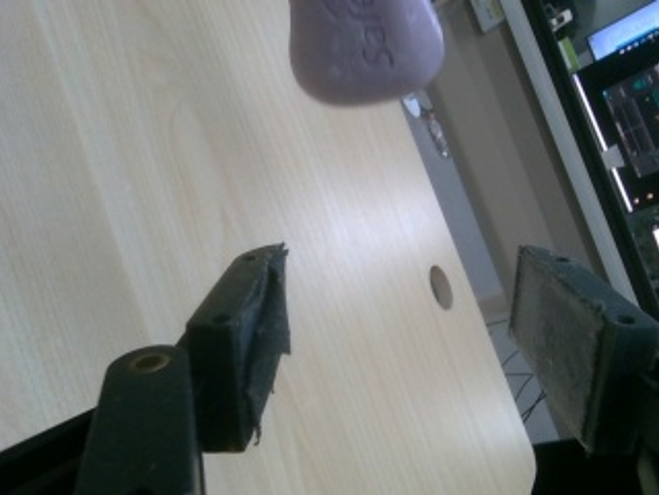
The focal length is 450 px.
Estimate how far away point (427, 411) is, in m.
0.383
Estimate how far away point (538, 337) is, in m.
0.092
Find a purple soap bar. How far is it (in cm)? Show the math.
Position in the image: (365, 46)
Edges: (291, 52), (443, 52)
Size in the image = 443 - 291 = 152 px
Real size ≈ 4.8 cm
Distance from the camera = focal length × real size / size in the image = 450 × 4.8 / 152 = 14.2 cm
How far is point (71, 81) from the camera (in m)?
0.212
